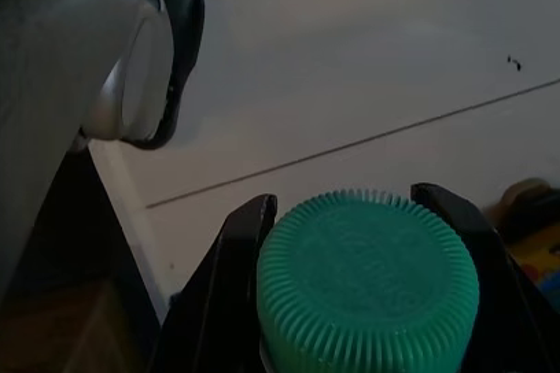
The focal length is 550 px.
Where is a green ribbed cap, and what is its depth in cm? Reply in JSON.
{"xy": [368, 288], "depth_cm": 6.6}
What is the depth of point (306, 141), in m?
0.681
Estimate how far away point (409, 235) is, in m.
0.073
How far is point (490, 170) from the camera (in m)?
0.712
